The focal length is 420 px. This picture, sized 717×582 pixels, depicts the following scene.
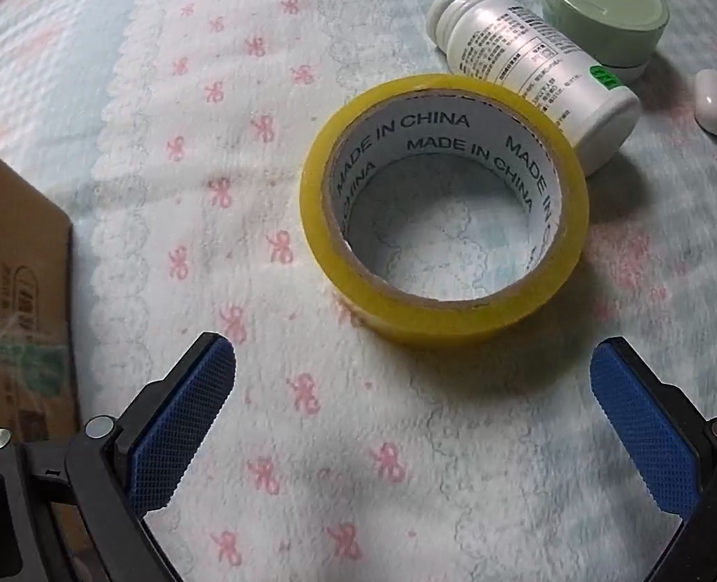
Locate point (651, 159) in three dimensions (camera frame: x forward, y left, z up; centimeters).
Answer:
(15.8, -13.8, 5.9)

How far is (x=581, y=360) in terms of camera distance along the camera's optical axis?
0.138 m

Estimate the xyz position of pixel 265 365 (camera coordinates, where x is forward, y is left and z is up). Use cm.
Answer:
(15.4, 3.5, -2.8)

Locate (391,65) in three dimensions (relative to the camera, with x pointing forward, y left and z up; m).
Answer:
(0.191, -0.015, 0.113)

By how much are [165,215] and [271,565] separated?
0.154 metres

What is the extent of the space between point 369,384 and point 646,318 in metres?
0.109

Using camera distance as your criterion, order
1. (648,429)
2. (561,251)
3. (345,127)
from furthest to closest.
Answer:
(345,127)
(561,251)
(648,429)

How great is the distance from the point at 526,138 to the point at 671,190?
86 mm

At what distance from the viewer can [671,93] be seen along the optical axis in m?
0.168

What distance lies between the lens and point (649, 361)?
13.2cm

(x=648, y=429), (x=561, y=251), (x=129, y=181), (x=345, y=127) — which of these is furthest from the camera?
(x=129, y=181)

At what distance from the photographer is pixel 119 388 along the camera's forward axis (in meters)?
0.156

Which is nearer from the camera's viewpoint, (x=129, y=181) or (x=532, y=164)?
(x=532, y=164)

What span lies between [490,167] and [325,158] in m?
0.071

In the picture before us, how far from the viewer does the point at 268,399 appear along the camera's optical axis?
150 mm

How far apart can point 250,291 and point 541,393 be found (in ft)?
0.379

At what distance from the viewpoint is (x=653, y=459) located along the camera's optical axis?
7.0 centimetres

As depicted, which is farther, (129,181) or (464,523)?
(129,181)

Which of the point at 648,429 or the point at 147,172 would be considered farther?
the point at 147,172

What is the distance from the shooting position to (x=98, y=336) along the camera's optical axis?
16.5 cm

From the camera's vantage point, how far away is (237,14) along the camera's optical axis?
0.221 meters

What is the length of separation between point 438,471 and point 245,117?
17.8 centimetres

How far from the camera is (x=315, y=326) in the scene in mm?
156
